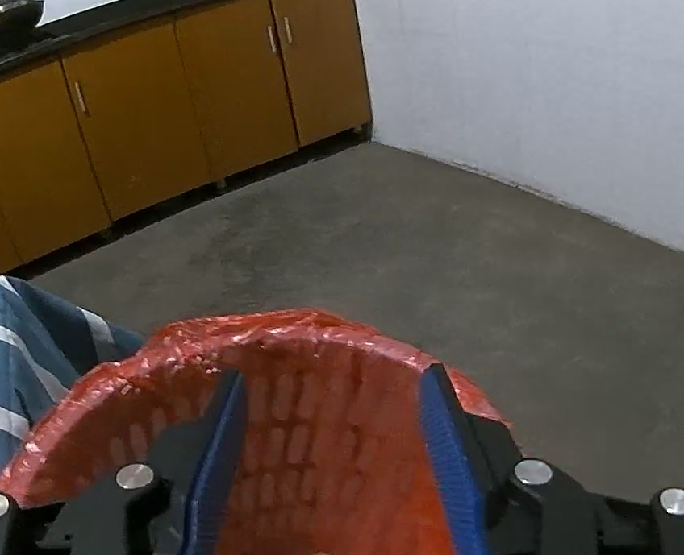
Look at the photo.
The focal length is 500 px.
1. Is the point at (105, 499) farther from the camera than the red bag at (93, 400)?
No
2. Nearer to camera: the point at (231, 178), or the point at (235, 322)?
point at (235, 322)
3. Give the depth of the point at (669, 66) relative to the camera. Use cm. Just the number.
93.2
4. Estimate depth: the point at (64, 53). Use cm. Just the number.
132.9
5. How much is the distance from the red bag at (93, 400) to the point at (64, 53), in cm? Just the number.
152.2
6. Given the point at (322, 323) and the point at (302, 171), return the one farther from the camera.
point at (302, 171)
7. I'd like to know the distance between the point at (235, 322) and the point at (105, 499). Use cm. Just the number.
26.7
